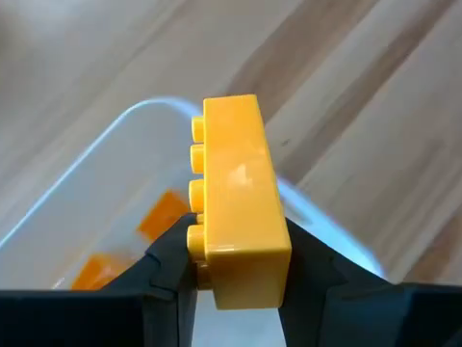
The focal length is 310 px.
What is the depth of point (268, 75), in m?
0.23
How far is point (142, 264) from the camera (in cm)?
6.9
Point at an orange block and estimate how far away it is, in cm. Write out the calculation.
Location: (169, 208)
Opposite edges: (144, 234), (180, 198)
Apparent span = √((180 − 144)² + (234 − 198)²) = 51 px
True span ≈ 3.1 cm
Distance from the camera = focal length × true span ÷ apparent span = 310 × 3.1 ÷ 51 = 18.8 cm
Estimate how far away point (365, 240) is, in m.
0.21
